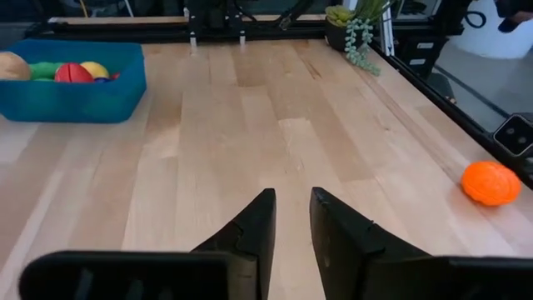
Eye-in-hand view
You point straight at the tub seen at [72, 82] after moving 0.25 meters to the left and 0.02 meters up.
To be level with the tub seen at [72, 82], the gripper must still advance 0.24 meters.
